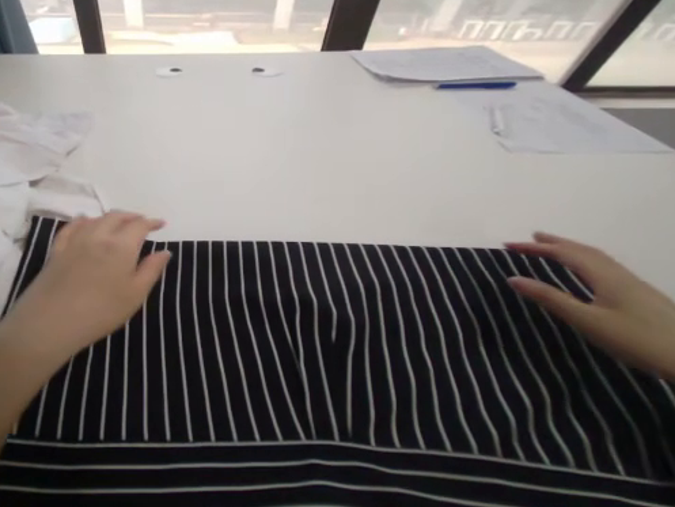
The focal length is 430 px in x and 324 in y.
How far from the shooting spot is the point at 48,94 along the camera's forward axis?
24.48 inches

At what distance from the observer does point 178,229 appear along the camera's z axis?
1.385 ft

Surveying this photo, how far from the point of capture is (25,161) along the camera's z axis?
1.281 feet

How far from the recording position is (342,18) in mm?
1231

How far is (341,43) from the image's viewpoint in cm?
131.0

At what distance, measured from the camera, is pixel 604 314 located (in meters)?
0.369

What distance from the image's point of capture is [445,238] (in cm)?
50.1

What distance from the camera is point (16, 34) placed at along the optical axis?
84.3 centimetres
